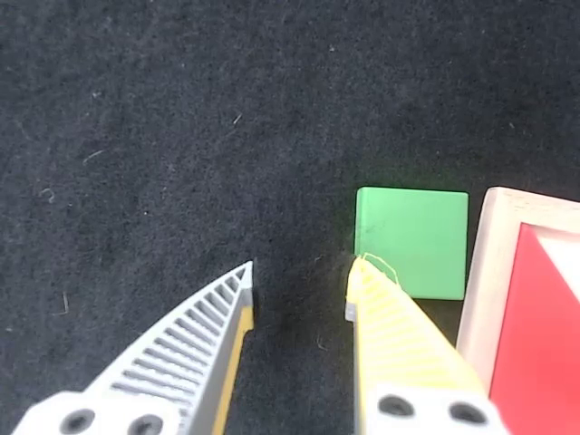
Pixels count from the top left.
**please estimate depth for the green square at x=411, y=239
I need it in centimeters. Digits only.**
13.2

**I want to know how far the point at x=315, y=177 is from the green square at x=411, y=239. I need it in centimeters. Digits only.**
3.7

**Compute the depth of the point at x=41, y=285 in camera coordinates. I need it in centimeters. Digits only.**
13.5

